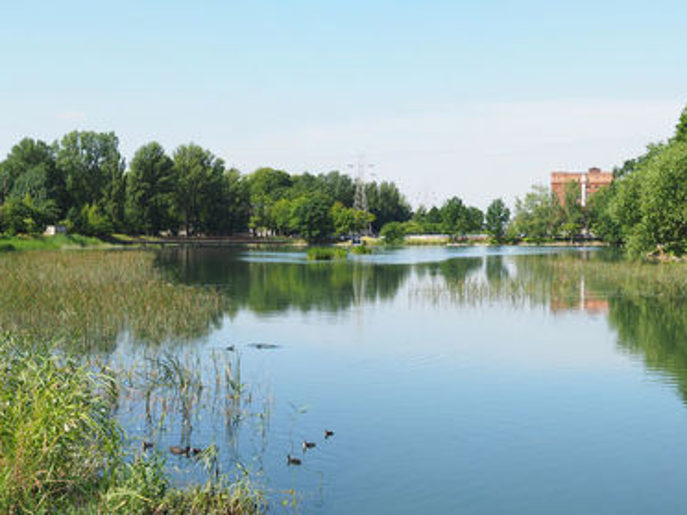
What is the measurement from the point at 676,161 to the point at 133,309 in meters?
36.5

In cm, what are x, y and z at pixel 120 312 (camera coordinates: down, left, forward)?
(155, 623, 2223)

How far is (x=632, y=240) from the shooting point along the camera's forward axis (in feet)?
162

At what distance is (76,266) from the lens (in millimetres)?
34490

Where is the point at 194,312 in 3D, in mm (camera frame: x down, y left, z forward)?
(1651, 4429, 23645)

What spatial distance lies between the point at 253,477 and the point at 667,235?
144ft

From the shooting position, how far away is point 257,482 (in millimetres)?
9426

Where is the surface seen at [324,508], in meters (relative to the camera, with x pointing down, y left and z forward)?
(2.79, 0.22, 8.83)

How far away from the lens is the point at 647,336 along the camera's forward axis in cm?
2120

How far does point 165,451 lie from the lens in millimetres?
10401

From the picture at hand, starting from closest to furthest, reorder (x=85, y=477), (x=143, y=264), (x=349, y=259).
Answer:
(x=85, y=477) → (x=143, y=264) → (x=349, y=259)

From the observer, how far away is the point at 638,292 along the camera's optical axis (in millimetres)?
32072

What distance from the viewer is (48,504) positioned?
754 centimetres

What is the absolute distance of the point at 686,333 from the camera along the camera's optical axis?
21.6 m

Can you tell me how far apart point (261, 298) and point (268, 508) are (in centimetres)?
2248

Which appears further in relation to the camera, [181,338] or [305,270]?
[305,270]

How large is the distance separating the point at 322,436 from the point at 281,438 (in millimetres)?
627

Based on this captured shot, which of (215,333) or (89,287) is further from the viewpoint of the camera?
(89,287)

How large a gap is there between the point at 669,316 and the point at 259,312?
1305 cm

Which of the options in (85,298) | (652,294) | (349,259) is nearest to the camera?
(85,298)

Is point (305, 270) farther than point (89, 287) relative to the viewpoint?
Yes

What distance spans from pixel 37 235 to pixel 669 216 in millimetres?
58720

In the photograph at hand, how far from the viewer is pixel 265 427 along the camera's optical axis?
39.1 feet
